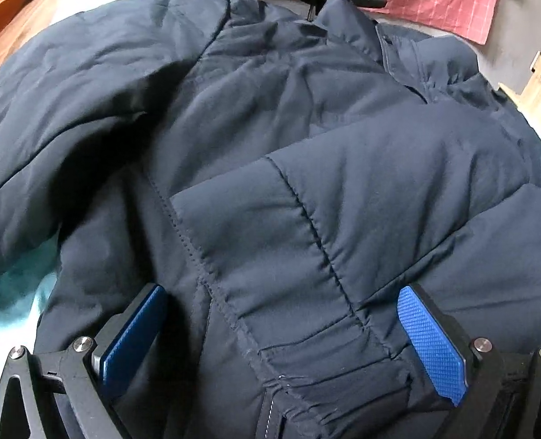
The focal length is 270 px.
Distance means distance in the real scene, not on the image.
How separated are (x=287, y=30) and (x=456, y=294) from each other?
0.232 m

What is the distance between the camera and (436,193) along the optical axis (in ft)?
0.391

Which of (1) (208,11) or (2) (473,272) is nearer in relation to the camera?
(2) (473,272)

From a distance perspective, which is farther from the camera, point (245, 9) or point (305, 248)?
point (245, 9)

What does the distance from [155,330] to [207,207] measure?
5.4 centimetres

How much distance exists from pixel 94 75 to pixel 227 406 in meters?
0.182

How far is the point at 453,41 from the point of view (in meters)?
0.246

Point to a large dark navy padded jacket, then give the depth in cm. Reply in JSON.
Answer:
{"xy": [278, 122], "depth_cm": 14.7}

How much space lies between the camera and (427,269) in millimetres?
115

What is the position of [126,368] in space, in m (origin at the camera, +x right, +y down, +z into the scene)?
(-0.047, 0.048, 0.069)

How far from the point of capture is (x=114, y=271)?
0.103 metres

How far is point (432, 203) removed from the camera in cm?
11.8

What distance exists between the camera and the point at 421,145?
125mm

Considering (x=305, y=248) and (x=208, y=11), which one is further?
(x=208, y=11)

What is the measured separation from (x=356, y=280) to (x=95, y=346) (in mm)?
99

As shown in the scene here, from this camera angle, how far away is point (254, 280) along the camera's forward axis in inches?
4.04

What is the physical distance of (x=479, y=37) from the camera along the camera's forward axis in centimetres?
108.1

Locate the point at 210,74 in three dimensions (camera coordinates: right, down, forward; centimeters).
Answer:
(-3.7, -8.8, 14.8)
